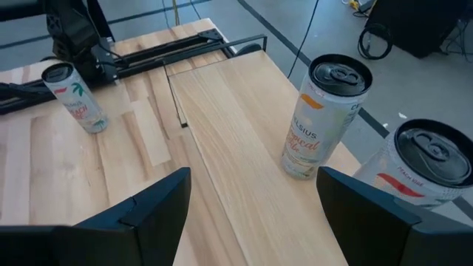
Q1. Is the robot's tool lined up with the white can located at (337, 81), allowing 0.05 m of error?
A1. no

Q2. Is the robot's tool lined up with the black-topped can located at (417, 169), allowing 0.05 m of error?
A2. no

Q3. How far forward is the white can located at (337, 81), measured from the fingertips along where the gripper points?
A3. 11.3 cm

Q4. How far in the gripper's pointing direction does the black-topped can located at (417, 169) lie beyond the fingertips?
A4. 3.9 cm

